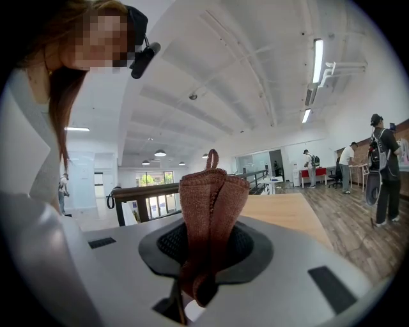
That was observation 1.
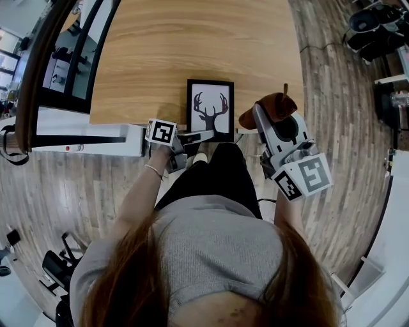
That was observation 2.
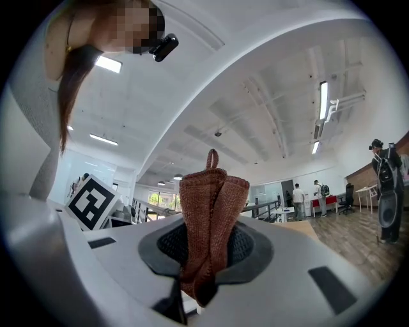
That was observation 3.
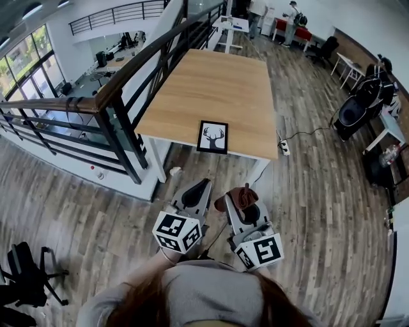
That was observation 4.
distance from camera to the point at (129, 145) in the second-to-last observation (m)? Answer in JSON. {"answer_m": 4.6}
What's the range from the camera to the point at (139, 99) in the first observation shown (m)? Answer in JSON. {"answer_m": 2.6}
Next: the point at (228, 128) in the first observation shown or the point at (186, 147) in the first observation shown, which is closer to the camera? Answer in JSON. {"answer": "point at (228, 128) in the first observation shown"}
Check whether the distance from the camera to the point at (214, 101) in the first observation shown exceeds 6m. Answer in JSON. {"answer": false}
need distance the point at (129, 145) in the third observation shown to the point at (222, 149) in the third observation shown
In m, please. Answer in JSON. {"answer_m": 5.4}
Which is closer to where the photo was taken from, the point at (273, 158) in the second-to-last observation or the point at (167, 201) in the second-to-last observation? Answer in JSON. {"answer": "point at (273, 158) in the second-to-last observation"}
